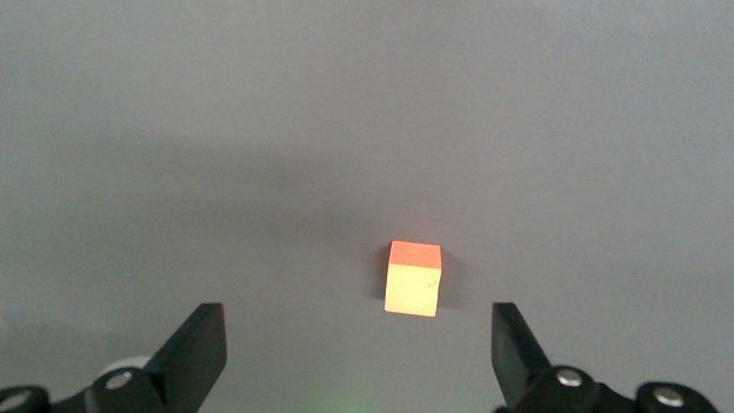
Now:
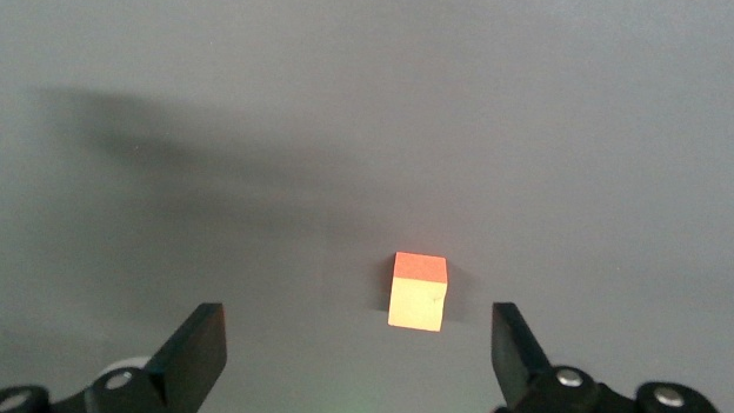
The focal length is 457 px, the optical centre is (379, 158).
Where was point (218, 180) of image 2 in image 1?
[217, 173]
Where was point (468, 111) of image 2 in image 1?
[459, 101]
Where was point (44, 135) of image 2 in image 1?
[48, 133]
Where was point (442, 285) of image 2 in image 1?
[437, 271]
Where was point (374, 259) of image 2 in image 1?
[370, 248]
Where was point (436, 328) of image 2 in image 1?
[432, 314]
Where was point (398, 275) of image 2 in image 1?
[393, 263]
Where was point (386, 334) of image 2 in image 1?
[383, 321]
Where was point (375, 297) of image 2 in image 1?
[371, 284]
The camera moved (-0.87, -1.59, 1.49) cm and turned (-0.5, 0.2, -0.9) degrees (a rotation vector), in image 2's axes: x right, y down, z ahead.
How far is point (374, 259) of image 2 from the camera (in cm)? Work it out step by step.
In image 1: (370, 248)
Lens distortion: small
Without the rotation = (370, 248) rotated by (0.5, -0.2, 0.9) degrees = (367, 244)
Parallax in y = 244 - 259 = -15 px
Pixels from centre = 244 - 158 = 86 px
Depth = (focal length * move down - pixels from centre * move ahead) / parallax = (457 * (-1.59) - 86 * 1.49) / (-15) = (-726.63 - 128.14) / (-15) = -854.77 / (-15) = 57.0 cm
